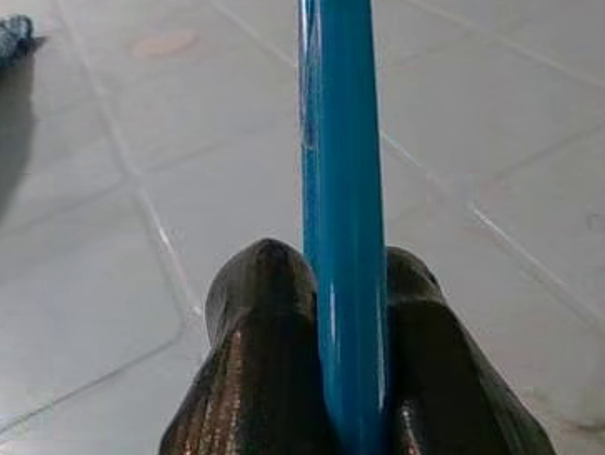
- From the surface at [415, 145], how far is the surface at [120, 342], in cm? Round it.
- around 15 cm
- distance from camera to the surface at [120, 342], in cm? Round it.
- around 22 cm
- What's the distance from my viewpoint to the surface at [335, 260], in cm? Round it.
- around 7 cm
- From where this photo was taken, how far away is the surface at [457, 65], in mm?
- around 367 mm
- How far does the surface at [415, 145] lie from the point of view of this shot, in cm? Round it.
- around 30 cm
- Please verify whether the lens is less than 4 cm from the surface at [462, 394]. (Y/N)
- N
